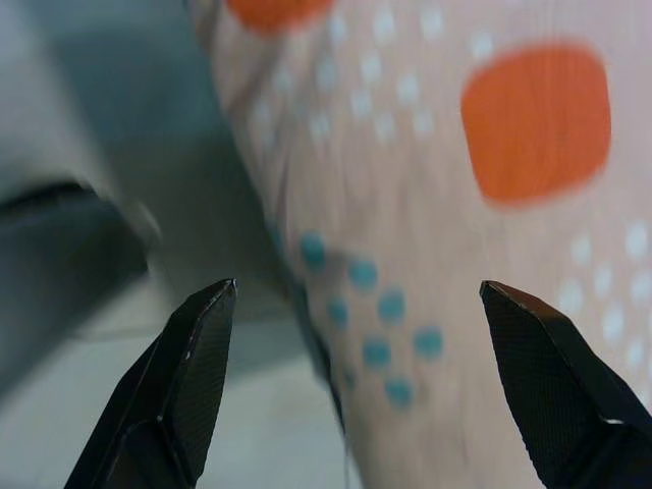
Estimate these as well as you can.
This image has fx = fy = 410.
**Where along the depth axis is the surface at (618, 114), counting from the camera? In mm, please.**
It's 168 mm away.

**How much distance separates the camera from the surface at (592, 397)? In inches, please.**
2.8 in from the camera.

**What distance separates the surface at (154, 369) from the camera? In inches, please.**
The depth is 3.1 in.

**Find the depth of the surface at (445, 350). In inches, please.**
6.6 in or so.

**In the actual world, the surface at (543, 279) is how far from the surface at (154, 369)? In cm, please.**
Best guess: 15.5 cm.

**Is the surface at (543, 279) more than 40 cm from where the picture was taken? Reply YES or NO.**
NO.

